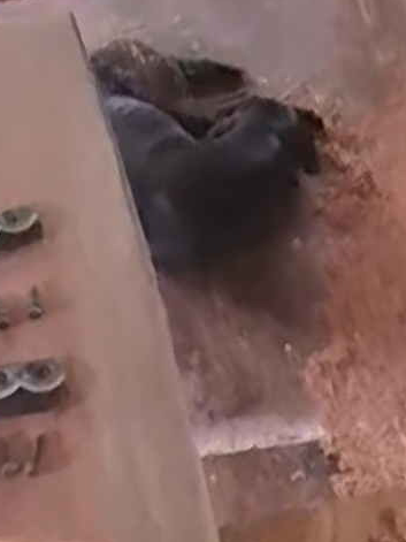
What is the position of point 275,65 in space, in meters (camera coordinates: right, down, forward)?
(0.163, -0.463, 2.042)

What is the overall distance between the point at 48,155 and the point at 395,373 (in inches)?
41.67

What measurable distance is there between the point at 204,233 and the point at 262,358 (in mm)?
243

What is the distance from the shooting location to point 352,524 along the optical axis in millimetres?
637

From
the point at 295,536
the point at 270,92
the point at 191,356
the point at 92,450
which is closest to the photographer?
the point at 92,450

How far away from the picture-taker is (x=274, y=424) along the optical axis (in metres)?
1.547

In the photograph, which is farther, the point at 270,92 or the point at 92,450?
the point at 270,92

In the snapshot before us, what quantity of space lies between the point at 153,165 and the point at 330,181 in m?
0.428

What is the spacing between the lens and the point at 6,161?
69.9cm

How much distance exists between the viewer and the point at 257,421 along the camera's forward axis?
1545 mm

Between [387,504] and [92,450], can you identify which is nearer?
[92,450]

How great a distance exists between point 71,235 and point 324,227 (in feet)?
3.839

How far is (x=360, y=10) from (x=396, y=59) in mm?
187

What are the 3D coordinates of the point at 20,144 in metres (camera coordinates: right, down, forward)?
(-0.142, -0.098, 0.699)

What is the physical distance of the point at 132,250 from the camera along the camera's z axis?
61.7 cm

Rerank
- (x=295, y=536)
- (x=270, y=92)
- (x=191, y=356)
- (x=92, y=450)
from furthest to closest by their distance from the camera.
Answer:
1. (x=270, y=92)
2. (x=191, y=356)
3. (x=295, y=536)
4. (x=92, y=450)

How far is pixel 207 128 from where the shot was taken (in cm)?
167.2

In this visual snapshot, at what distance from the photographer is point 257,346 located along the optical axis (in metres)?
1.633

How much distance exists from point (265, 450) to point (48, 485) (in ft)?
3.362

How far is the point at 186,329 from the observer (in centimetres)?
162.6

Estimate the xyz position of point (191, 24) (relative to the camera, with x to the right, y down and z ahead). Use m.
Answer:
(-0.025, -0.573, 2.092)

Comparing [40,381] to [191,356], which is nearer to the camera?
[40,381]

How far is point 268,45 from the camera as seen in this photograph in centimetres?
209.5
